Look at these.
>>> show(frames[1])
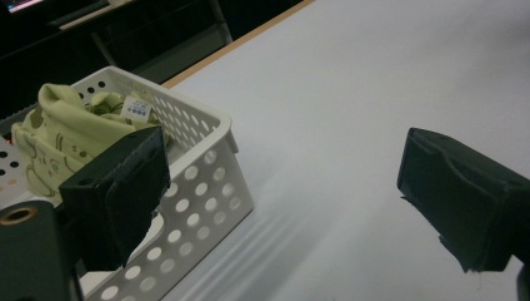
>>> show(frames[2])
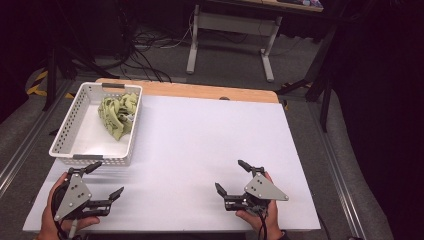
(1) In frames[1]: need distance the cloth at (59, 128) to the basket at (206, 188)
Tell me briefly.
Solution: Best guess: 0.155 metres.
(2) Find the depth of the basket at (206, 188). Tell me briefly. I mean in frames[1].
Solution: Estimated at 0.167 metres.
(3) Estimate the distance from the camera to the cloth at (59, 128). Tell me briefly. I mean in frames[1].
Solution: It's about 0.226 metres away.
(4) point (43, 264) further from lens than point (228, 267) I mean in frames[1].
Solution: no
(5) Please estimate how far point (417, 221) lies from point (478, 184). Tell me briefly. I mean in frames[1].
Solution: They're about 0.116 metres apart.
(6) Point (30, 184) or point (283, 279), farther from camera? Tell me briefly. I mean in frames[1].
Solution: The farther one is point (30, 184).
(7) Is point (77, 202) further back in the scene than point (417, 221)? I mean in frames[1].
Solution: no
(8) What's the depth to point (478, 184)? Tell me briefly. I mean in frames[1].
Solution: About 0.065 metres from the camera.
